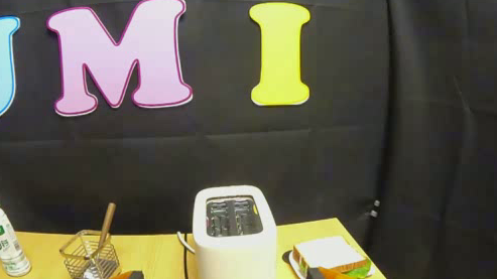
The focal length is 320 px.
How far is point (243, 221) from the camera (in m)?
0.471
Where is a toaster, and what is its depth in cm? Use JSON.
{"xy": [236, 245], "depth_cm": 40.4}
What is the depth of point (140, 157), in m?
0.804
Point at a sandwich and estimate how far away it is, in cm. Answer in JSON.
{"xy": [330, 254], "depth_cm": 49.2}
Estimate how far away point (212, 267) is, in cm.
41.5
